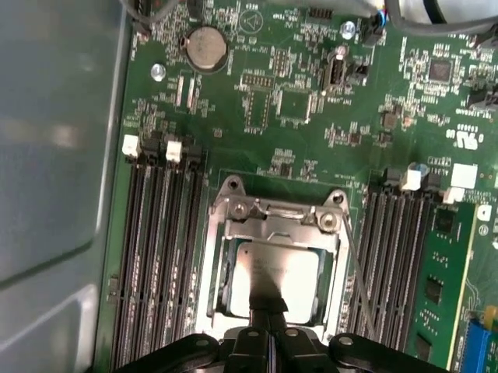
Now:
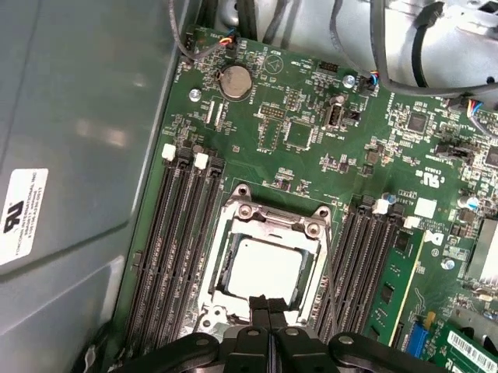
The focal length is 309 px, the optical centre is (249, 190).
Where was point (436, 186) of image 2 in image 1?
[474, 146]
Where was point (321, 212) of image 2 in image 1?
[335, 198]
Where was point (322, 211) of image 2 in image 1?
[336, 197]
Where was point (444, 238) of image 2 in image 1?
[493, 211]
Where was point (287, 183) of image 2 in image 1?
[288, 167]
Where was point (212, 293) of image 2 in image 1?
[211, 316]
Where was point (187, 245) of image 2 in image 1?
[172, 261]
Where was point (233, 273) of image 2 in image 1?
[234, 289]
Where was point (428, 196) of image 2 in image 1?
[466, 161]
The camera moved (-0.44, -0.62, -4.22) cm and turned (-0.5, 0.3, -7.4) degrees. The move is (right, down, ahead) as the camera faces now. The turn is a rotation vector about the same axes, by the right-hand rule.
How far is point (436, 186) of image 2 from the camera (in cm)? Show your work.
In image 1: (474, 146)
Lens distortion: small
With the camera's turn undone = (474, 146) rotated by (0.5, -0.3, 7.4) degrees = (476, 173)
Parallax in x = 476 - 436 = 40 px
Pixels from centre = 476 - 249 = 227 px
Depth = (focal length * move right - pixels from centre * move ahead) / parallax = (309 * (-0.44) - 227 * (-4.22)) / 40 = (-135.96 - (-957.94)) / 40 = 821.98 / 40 = 20.5 cm
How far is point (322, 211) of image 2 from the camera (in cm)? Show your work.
In image 1: (336, 197)
Lens distortion: small
With the camera's turn undone = (336, 197) rotated by (0.5, -0.3, 7.4) degrees = (333, 205)
Parallax in x = 333 - 322 = 11 px
Pixels from centre = 333 - 249 = 84 px
Depth = (focal length * move right - pixels from centre * move ahead) / parallax = (309 * (-0.44) - 84 * (-4.22)) / 11 = (-135.96 - (-354.48)) / 11 = 218.52 / 11 = 19.9 cm
